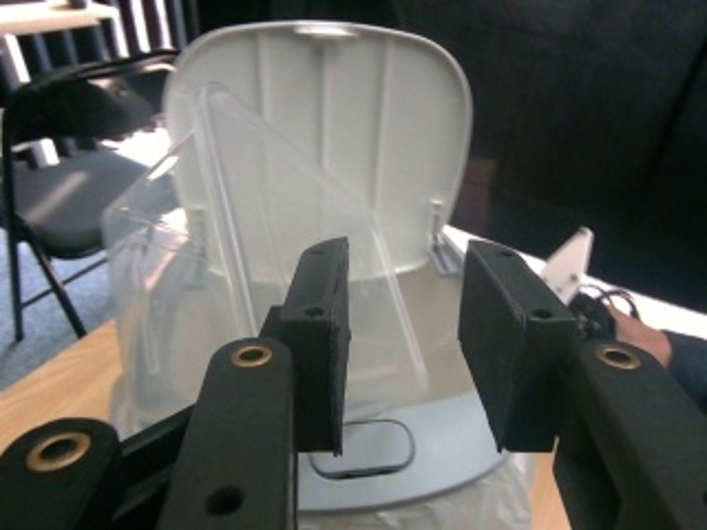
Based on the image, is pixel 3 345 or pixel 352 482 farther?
pixel 3 345

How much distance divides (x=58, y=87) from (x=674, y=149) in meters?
1.340

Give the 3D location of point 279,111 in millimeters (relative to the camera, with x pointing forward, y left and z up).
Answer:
(260, 40, 83)

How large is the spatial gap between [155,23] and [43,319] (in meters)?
1.435

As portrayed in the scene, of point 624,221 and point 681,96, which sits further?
point 624,221

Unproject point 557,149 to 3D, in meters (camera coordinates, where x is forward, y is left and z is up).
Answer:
(1.302, -0.561, 0.318)

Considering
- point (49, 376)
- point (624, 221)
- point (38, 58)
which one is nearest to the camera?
point (49, 376)

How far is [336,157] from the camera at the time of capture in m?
0.279

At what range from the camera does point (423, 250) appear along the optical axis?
1.040 feet

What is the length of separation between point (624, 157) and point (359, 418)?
1.290 meters

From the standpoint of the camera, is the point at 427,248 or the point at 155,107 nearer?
the point at 427,248

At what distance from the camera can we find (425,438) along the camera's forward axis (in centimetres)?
19.3

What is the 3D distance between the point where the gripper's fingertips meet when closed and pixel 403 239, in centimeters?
20.1

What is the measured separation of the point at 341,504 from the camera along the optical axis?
175 millimetres

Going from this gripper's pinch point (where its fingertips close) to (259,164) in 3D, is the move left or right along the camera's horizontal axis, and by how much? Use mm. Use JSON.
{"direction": "left", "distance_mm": 64}

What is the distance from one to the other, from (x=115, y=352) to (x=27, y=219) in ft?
2.237

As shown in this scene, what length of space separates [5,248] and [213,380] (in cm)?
201.8

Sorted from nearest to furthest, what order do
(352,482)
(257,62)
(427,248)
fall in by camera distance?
(352,482)
(257,62)
(427,248)

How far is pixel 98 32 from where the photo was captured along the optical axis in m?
1.971

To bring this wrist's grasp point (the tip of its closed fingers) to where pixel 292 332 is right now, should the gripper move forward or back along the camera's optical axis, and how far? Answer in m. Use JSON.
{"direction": "back", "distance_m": 0.036}

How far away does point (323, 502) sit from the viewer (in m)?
0.174

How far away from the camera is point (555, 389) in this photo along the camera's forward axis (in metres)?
0.077

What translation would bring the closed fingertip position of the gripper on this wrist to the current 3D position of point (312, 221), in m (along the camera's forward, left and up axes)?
(0.175, 0.036, 0.033)

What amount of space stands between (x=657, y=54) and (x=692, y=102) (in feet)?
0.462

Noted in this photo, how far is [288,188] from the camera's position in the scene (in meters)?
0.277

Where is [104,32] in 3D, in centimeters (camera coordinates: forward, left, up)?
(199.5, 103.0, 96.7)

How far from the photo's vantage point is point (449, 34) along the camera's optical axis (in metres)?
1.315
